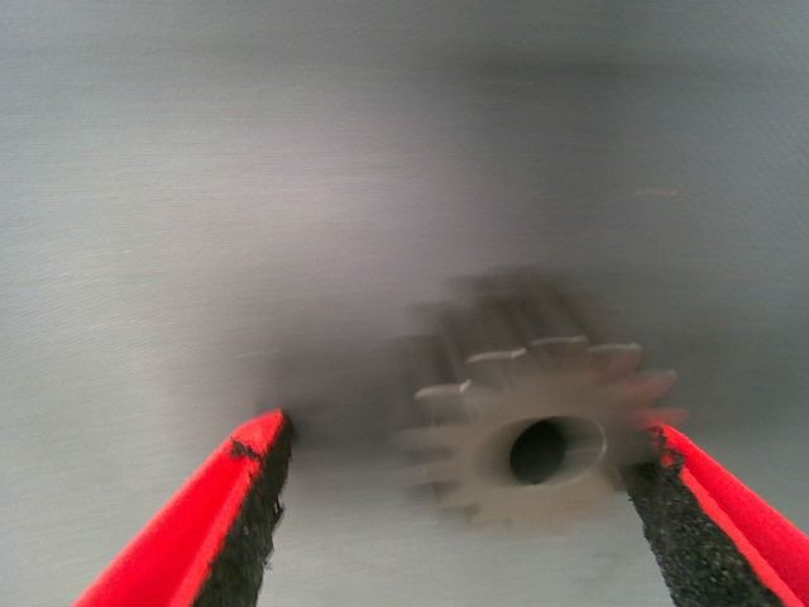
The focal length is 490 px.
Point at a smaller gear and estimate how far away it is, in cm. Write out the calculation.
Position in the image: (539, 425)
Edges: (410, 342), (618, 478)
Apparent size = √((618 - 410)² + (478 - 342)²) = 249 px
Physical size ≈ 4.3 cm
Distance = focal length · physical size / apparent size = 490 · 4.3 / 249 = 8.5 cm
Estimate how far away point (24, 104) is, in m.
0.066
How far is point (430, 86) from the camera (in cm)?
7.1
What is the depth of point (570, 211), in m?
0.082
